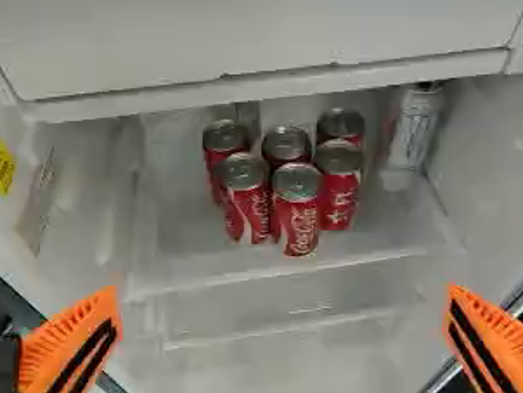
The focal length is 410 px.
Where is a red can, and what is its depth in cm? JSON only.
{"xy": [298, 179], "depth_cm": 42.3}
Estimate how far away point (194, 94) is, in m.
0.287
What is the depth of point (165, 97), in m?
0.284
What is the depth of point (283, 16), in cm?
24.2
